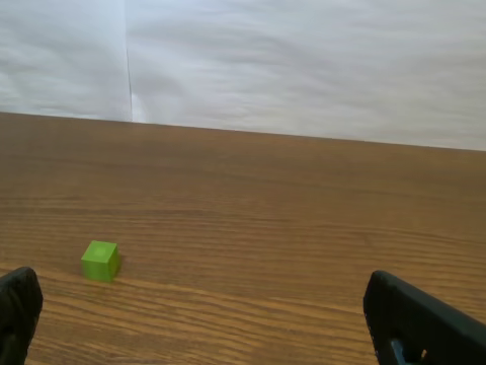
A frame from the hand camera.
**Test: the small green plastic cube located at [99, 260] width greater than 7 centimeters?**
Nope.

